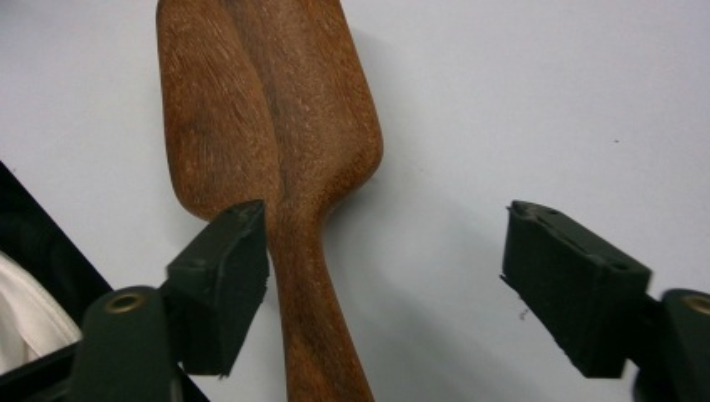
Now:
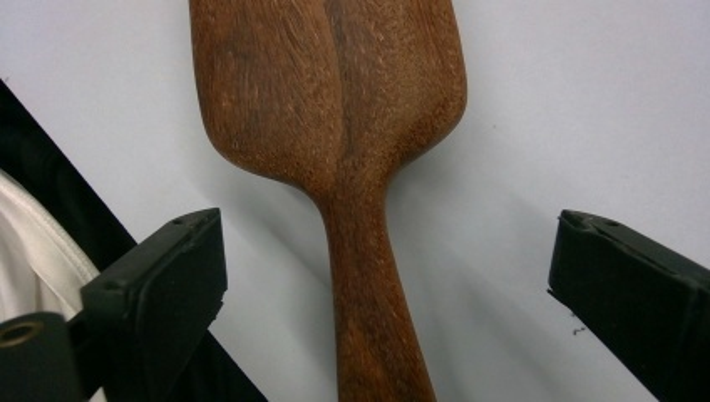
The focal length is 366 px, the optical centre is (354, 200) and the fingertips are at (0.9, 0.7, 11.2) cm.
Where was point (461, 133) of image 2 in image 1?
[391, 177]
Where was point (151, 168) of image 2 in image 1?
[133, 232]
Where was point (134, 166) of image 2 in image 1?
[119, 232]
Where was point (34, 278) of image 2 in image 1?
[22, 346]
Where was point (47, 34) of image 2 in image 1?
[50, 131]
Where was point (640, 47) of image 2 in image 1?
[535, 97]
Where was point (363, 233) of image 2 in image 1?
[301, 261]
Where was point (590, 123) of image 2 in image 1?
[501, 159]
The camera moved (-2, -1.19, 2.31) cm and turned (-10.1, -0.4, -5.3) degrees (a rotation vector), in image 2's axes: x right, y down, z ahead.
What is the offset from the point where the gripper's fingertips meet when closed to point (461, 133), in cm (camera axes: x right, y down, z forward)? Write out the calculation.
In image 1: (391, 177)
Lens distortion: small
Corrected for the turn = (391, 177) rotated by (10.1, 0.4, 5.3) degrees = (400, 115)
Parallax in x = 400 − 461 = -61 px
Pixels from centre = 400 − 354 = 46 px
Depth = (focal length × move right − pixels from centre × move ahead) / parallax = (366 × (-2) − 46 × 2.31) / (-61) = (-732 − 106.26) / (-61) = -838.26 / (-61) = 13.7 cm
Right of the camera = (x − centre x) × depth / focal length = (461 − 354) × 13.7 / 366 = 4.0 cm
Down from the camera = (y − centre y) × depth / focal length = (133 − 200) × 13.7 / 366 = -2.5 cm
From the fingertips = (right, down, depth) − fingertips = (4.0, -2.5, 13.7) − (0.9, 0.7, 11.2) = (3.1, -3.2, 2.5) cm
Would the fingertips close on that exact spot? no
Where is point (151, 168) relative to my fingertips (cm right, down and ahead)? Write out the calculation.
In image 1: (133, 232)
Lens distortion: small
Corrected for the turn = (133, 232) rotated by (10.1, 0.4, 5.3) degrees = (136, 147)
Parallax in y = 147 − 168 = -21 px
Pixels from centre = 147 − 200 = -53 px
Depth = (focal length × move down − pixels from centre × move ahead) / parallax = (366 × (-1.19) − (-53) × 2.31) / (-21) = (-435.54 − (-122.43)) / (-21) = -313.11 / (-21) = 14.9 cm
Right of the camera = (x − centre x) × depth / focal length = (151 − 354) × 14.9 / 366 = -8.3 cm
Down from the camera = (y − centre y) × depth / focal length = (168 − 200) × 14.9 / 366 = -1.3 cm
From the fingertips = (right, down, depth) − fingertips = (-8.3, -1.3, 14.9) − (0.9, 0.7, 11.2) = (-9.2, -2.0, 3.7) cm
Would the fingertips close on that exact spot? no
